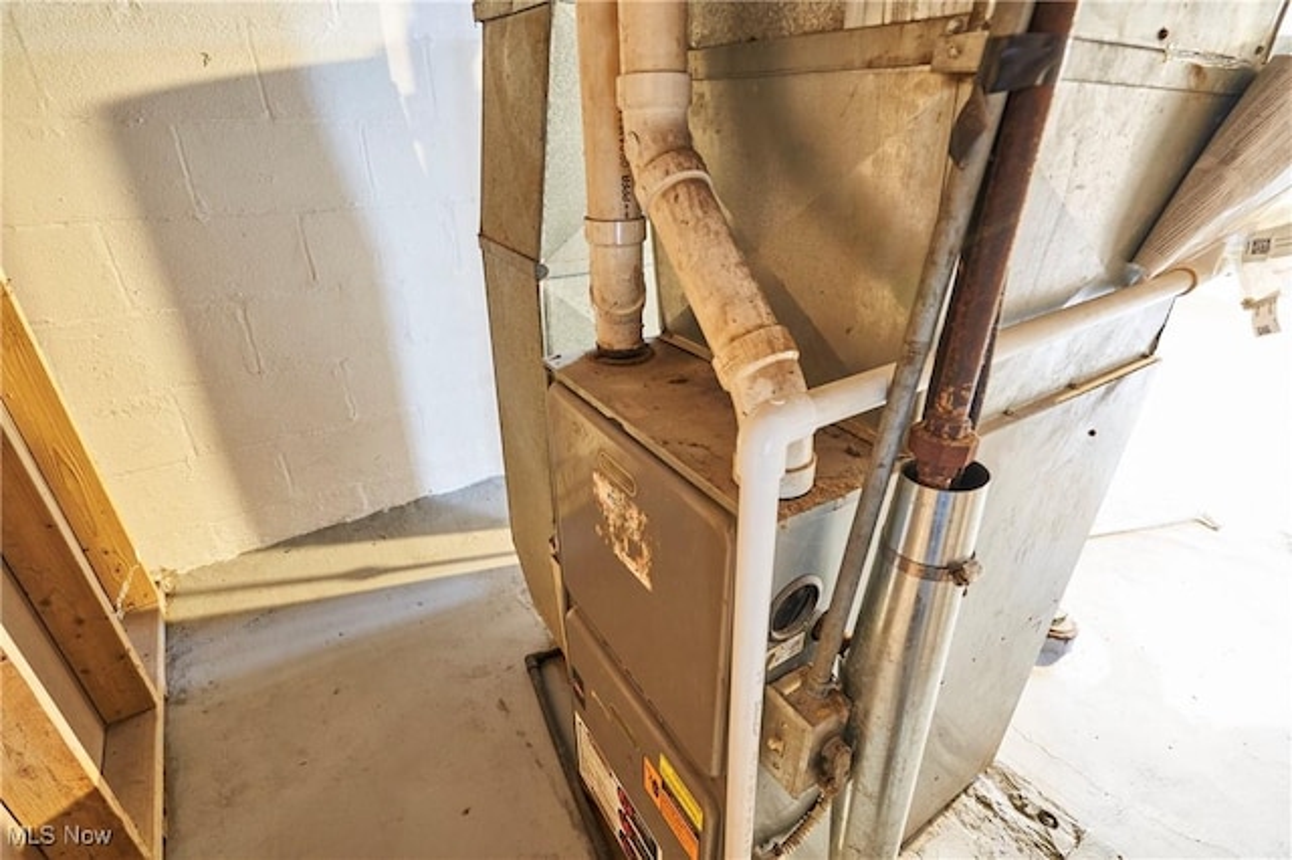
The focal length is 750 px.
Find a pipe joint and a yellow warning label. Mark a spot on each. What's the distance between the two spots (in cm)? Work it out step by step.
Pipe joint: pixel (671, 174), depth ≈ 74.1 cm
Yellow warning label: pixel (681, 794), depth ≈ 92.9 cm
Offset in the image plane ≈ 70.0 cm
Depth offset = 92.9 − 74.1 = 18.8 cm
Total distance = √(offset in the image plane² + depth offset²) = √(70.0² + 18.8²) = 72.5 cm
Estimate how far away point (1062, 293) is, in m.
0.819
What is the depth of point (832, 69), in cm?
74.3
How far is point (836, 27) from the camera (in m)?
0.725
